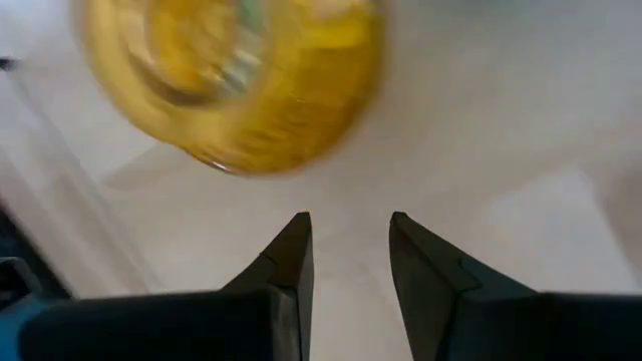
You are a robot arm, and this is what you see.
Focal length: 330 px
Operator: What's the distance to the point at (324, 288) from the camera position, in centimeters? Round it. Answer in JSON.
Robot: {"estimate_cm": 24}
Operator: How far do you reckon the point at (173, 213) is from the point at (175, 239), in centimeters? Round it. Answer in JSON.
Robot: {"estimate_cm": 2}
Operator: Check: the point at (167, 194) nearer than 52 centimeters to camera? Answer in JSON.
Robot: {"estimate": true}
